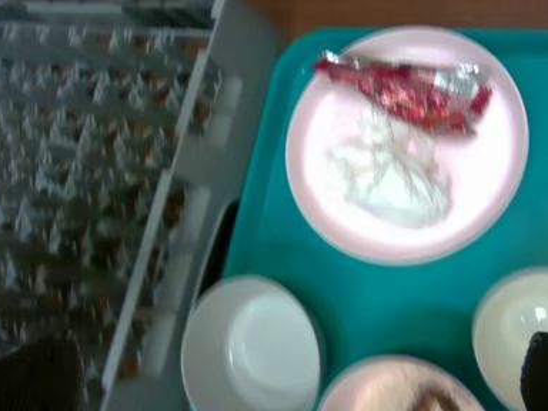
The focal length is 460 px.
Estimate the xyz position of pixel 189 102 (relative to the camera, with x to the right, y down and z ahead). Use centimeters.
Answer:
(-6.3, -7.8, 34.9)

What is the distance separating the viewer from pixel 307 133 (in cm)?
39.5

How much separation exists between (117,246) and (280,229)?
17.6cm

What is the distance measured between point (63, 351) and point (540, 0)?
39.1 centimetres

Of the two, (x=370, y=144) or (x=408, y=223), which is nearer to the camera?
(x=408, y=223)

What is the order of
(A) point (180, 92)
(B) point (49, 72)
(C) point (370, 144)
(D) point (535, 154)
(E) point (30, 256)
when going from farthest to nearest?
1. (B) point (49, 72)
2. (E) point (30, 256)
3. (A) point (180, 92)
4. (C) point (370, 144)
5. (D) point (535, 154)

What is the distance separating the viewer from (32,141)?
22.28 inches

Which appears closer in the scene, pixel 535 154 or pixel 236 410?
pixel 535 154

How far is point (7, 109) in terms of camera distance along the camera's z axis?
1.966 ft

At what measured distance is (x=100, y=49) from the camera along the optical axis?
53.8 cm

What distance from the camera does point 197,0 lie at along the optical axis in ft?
1.329

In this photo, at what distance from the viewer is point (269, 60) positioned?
41.4 centimetres

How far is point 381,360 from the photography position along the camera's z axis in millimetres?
301

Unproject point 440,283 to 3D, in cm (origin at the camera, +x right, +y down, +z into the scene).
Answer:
(12.3, 5.7, 33.7)

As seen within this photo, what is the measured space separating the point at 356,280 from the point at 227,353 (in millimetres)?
130

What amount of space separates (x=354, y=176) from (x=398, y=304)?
0.106m

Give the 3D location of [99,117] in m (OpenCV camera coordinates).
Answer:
(-0.193, -0.098, 0.522)

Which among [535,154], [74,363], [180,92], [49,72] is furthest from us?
[49,72]

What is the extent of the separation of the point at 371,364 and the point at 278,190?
0.564 feet

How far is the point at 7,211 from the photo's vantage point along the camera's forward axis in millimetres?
565

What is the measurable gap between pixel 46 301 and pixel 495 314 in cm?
44.9

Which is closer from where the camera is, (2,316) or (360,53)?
(360,53)

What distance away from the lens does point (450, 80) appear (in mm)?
336
